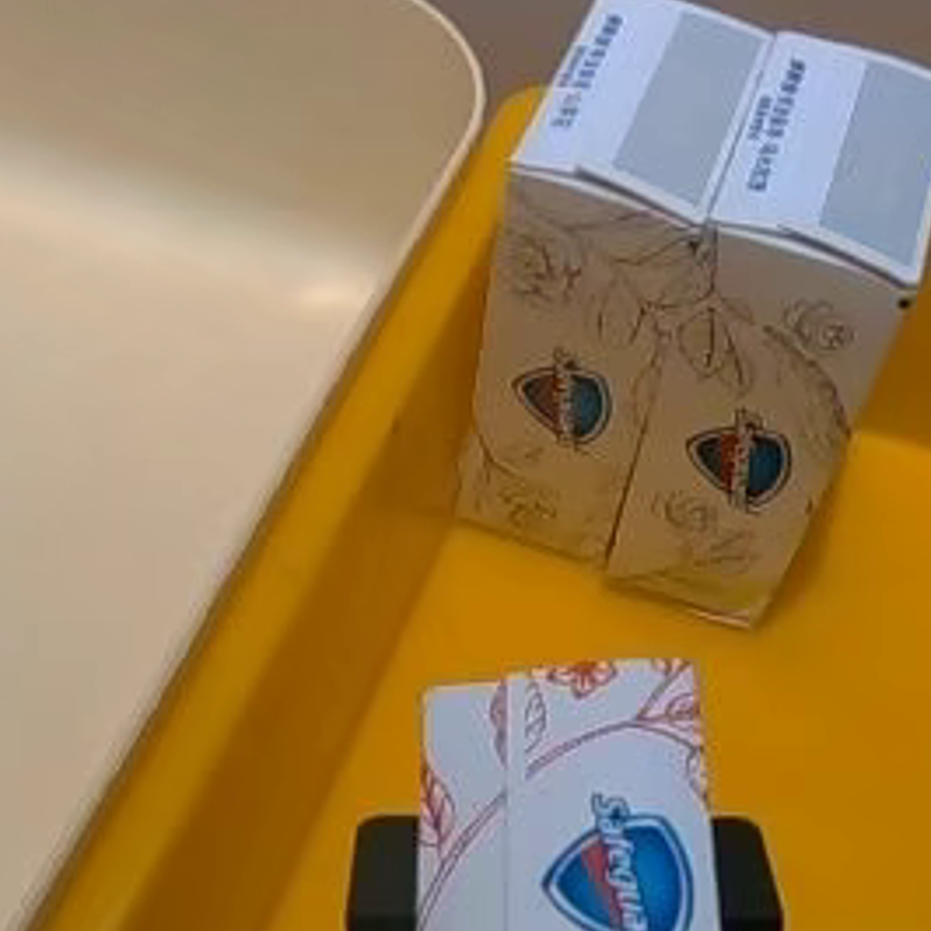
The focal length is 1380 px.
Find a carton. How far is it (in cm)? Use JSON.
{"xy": [824, 215], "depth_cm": 22.1}
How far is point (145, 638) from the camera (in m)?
0.297
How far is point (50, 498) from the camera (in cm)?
31.9
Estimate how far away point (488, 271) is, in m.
0.272
